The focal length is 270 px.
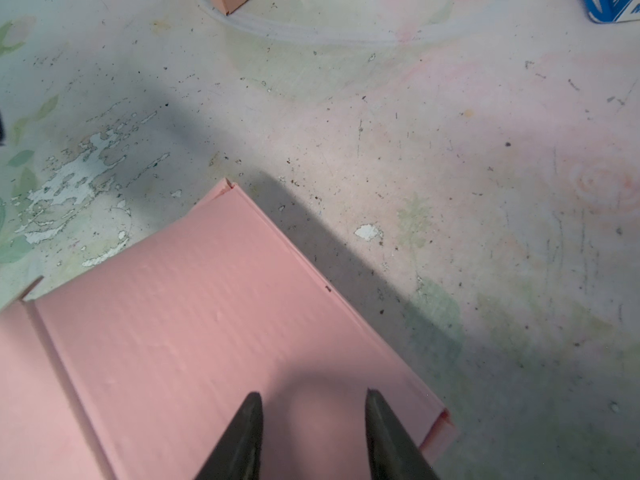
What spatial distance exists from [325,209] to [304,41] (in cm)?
14.9

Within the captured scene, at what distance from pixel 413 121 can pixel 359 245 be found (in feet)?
0.314

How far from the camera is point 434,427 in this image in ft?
0.346

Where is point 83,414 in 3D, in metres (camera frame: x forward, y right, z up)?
(0.089, -0.083, -0.057)

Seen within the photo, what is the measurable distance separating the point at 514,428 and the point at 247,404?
0.139 metres

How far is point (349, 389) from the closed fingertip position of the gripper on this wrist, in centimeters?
2.1

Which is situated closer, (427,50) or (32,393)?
(32,393)

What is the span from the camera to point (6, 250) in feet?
0.707

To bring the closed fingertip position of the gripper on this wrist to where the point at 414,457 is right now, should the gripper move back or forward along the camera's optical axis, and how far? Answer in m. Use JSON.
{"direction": "back", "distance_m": 0.027}

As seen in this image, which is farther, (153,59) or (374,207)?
(153,59)

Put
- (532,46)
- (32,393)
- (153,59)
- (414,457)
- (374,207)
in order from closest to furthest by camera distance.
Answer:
(414,457) < (32,393) < (374,207) < (532,46) < (153,59)

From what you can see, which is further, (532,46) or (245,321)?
(532,46)

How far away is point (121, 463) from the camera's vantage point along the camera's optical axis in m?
0.084

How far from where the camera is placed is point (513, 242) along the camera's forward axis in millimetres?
166

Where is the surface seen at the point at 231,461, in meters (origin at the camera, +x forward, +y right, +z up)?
(0.062, -0.021, -0.050)

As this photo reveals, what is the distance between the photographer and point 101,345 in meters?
0.101

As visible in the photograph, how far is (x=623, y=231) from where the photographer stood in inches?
6.32

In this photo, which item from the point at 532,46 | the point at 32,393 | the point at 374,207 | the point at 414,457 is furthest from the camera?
the point at 532,46

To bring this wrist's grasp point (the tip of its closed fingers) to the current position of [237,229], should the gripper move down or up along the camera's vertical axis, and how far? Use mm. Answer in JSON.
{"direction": "up", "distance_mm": 59}

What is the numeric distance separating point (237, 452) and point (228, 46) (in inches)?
11.41

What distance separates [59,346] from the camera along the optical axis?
9.8 cm

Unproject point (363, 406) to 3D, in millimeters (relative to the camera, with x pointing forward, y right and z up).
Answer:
(103, 16, -60)

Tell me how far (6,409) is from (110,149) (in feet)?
0.678

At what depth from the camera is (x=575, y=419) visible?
5.36 inches

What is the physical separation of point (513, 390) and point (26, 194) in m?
0.387

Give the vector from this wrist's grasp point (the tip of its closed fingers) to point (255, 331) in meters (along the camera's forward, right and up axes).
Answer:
(0.019, -0.022, 0.018)

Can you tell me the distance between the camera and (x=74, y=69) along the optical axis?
10.68 inches
